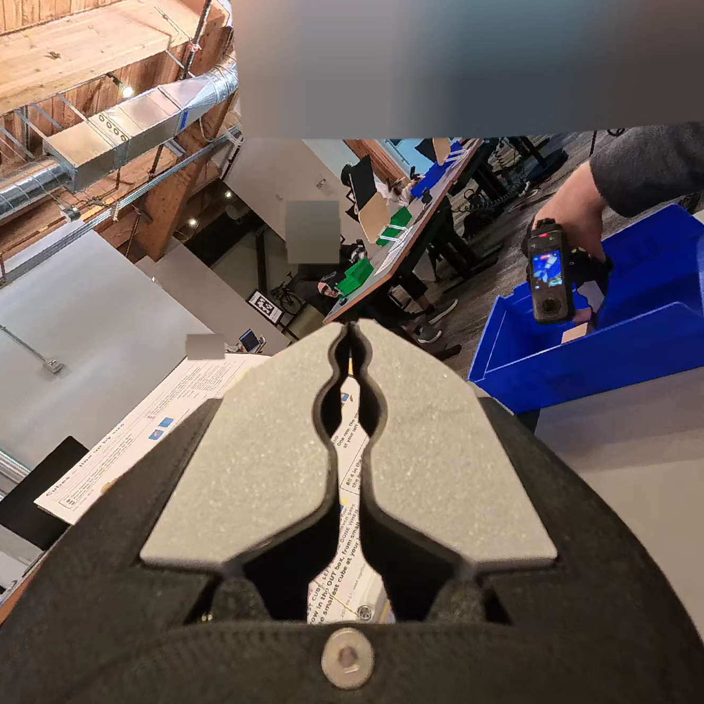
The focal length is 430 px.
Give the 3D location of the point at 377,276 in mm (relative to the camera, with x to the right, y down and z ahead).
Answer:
(169, -459, 2654)

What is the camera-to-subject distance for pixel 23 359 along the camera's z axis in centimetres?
389.1

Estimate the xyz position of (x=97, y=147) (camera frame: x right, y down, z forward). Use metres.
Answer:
(-1.827, -1.471, 3.141)

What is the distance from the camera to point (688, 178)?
17.39 inches

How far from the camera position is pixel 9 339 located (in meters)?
3.886

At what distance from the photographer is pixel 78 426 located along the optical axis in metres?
3.922

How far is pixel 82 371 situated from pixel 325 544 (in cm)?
477.3

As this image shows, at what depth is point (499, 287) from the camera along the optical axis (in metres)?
2.954

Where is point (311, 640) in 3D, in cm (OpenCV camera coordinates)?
(-0.5, 3.4, 5.0)

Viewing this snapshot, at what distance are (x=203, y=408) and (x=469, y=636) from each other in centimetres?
6.6

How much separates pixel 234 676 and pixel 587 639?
43 mm

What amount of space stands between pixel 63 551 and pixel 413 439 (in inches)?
2.35

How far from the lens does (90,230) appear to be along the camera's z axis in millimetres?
4574

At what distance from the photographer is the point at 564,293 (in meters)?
0.512

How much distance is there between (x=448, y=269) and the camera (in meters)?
4.161

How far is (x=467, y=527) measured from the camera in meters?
0.067

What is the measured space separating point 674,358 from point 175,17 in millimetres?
4664
